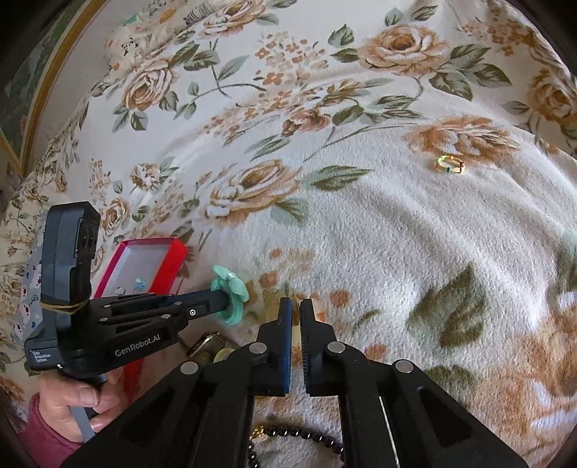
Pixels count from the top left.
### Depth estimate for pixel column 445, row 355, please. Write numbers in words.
nine centimetres

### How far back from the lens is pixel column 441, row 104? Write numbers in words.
twenty-two centimetres

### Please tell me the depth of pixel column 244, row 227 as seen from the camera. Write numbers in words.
twenty-three centimetres

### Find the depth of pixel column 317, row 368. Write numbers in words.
seven centimetres

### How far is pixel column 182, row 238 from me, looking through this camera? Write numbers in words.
twenty-nine centimetres

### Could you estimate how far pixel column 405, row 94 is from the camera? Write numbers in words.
twenty-five centimetres

